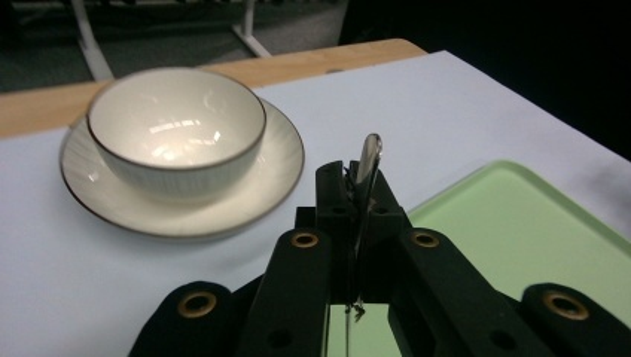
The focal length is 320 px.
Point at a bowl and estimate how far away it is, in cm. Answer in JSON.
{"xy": [176, 118], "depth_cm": 25.6}
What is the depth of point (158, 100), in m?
0.246
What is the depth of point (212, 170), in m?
0.192
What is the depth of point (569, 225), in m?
0.332
